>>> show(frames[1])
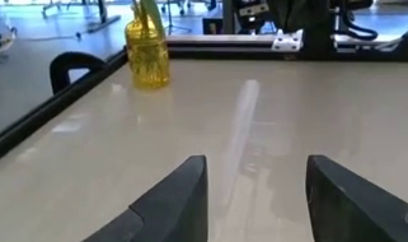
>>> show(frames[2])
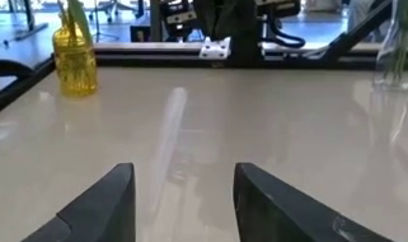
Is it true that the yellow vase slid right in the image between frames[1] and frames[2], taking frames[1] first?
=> no
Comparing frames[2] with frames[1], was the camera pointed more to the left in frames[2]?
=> no
